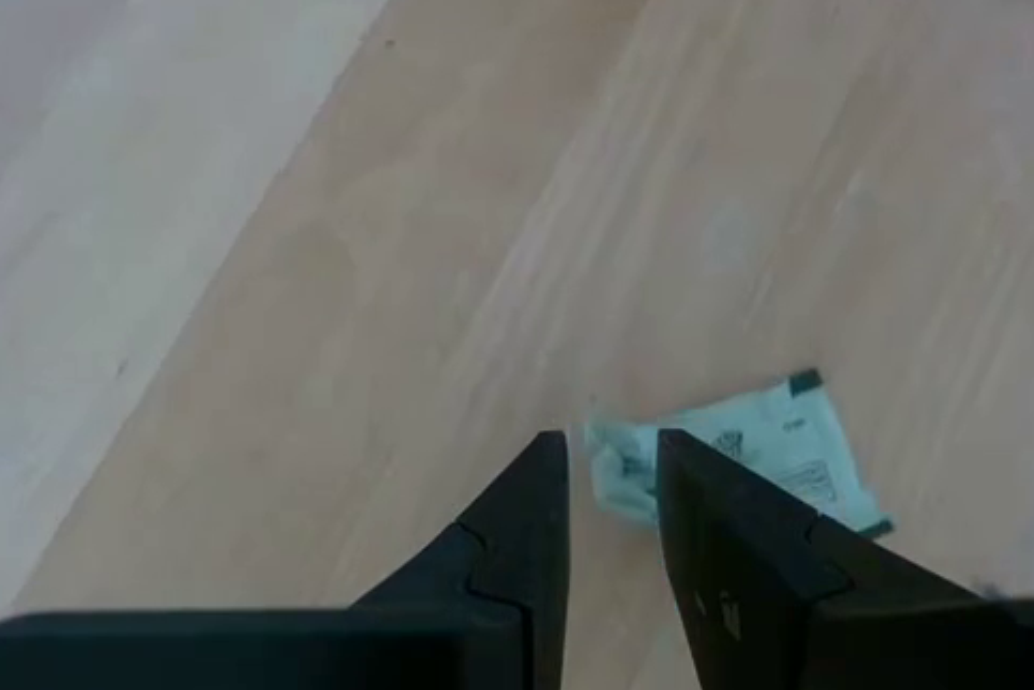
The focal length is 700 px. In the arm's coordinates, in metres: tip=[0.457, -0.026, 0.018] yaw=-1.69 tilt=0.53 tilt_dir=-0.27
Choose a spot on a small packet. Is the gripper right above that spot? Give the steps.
Small packet: pixel (750, 442)
Spot straight below the gripper: (594, 451)
Offset right in the picture ≈ 0.028 m
Offset up in the picture ≈ 0.001 m
Picture right, in the arm's axes = (cos(yaw), sin(yaw)) = (cos(-1.69), sin(-1.69)) = (-0.119, -0.993)
Picture up, in the arm's axes = (-sin(yaw), cos(yaw)) = (0.993, -0.119)
Move = offset right · picture right + offset up · picture up = 0.028 · (-0.119, -0.993) + 0.001 · (0.993, -0.119) = (-0.002, -0.028) m
Goal = tip + move = (0.457, -0.026) + (-0.002, -0.028) = (0.455, -0.054) m
Distance to move = √((-0.002)² + (-0.028)²) = 0.028 m
Lined up (within 0.02 m)? 0.028 ≥ 0.02, so no
